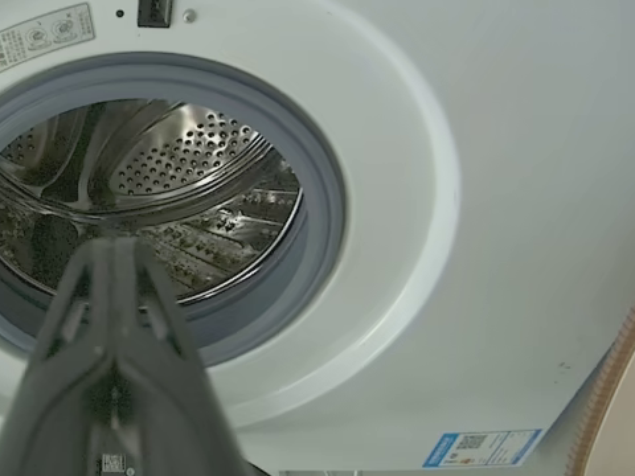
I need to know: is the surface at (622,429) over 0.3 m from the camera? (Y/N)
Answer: Y.
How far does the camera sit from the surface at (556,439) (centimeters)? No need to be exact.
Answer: Approximately 85 cm.
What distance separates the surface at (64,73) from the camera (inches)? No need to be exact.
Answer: Approximately 17 in.
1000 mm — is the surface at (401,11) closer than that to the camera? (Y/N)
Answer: Y.
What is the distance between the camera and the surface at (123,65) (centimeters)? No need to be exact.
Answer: Approximately 43 cm.
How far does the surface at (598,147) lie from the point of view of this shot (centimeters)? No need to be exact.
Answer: Approximately 56 cm.
